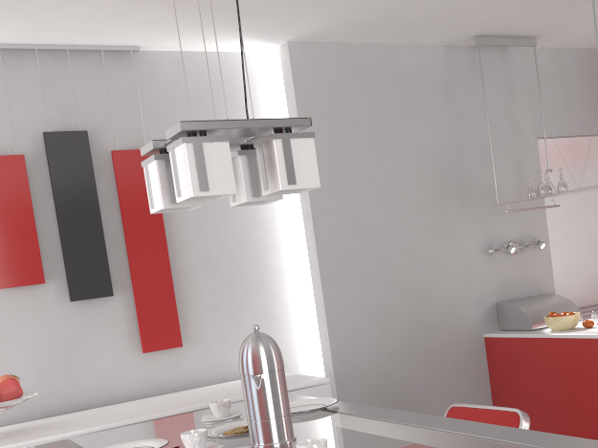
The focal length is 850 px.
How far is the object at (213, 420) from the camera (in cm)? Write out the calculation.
Opposite edges: (201, 420), (242, 413)
True span ≈ 12.3 cm
Apparent span = √((242 − 201)² + (420 − 413)²) = 42 px
Depth = focal length × true span / apparent span = 850 × 12.3 / 42 = 248.9 cm
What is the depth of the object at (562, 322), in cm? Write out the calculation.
Opposite edges: (544, 320), (580, 320)
True span ≈ 20.3 cm
Apparent span = 580 − 544 = 36 px
Depth = focal length × true span / apparent span = 850 × 20.3 / 36 = 479.3 cm
